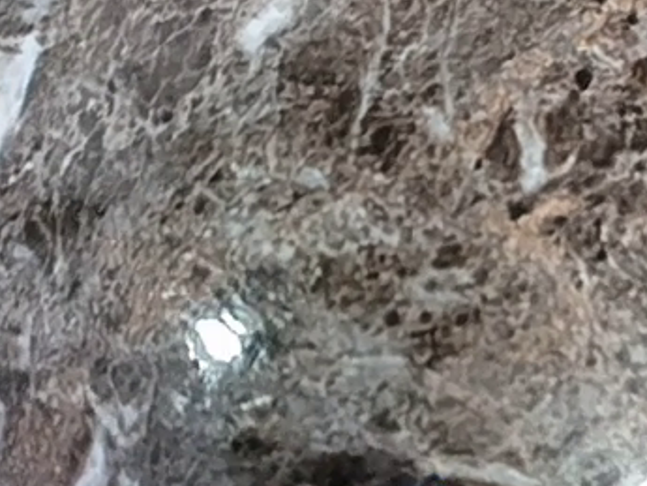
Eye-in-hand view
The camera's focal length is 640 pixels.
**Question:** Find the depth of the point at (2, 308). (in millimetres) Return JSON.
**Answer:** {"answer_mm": 94}

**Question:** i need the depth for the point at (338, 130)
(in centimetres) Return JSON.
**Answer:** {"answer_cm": 8.6}

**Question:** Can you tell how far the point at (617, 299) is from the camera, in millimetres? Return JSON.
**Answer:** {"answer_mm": 84}

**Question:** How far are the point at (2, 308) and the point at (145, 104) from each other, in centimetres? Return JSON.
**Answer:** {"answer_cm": 3.9}

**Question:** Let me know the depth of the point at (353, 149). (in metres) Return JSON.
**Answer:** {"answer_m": 0.086}

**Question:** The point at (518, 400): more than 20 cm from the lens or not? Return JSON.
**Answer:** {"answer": false}

